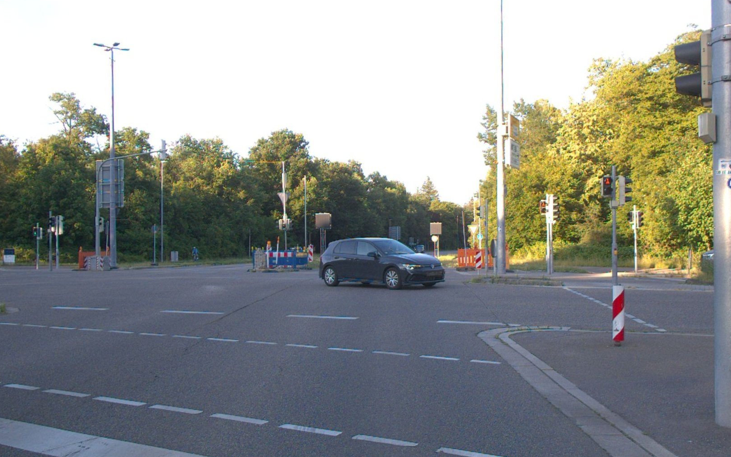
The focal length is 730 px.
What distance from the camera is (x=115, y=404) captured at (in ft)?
22.2

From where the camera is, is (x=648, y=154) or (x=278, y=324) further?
(x=648, y=154)

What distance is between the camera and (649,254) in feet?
148

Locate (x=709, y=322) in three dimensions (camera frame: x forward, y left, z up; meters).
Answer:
(12.36, -5.95, -1.55)

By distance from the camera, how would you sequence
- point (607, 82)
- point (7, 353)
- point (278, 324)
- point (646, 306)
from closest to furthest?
point (7, 353) → point (278, 324) → point (646, 306) → point (607, 82)

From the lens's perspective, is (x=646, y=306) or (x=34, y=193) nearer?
(x=646, y=306)

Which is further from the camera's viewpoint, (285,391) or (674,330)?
(674,330)

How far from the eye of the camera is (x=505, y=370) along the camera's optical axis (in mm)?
8375

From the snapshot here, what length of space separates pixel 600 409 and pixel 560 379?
1374mm

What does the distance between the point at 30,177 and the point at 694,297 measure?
72.1m

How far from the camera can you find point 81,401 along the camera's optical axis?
22.7ft

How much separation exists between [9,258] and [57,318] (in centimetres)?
5216

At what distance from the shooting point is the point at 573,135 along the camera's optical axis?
6414 centimetres

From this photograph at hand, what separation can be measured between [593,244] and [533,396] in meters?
46.2

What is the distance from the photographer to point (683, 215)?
41785mm

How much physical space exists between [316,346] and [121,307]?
8.23 meters

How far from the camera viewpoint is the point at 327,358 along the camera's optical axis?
9141 mm

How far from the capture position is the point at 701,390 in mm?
6996

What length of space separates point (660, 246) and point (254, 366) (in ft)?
143

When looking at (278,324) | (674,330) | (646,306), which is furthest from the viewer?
(646,306)

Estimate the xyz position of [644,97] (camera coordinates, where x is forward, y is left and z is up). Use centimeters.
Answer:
(5136, -1991, 893)

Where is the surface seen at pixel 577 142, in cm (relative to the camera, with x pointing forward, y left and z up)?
(6490, -1912, 742)

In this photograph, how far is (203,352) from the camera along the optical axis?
9.88 metres
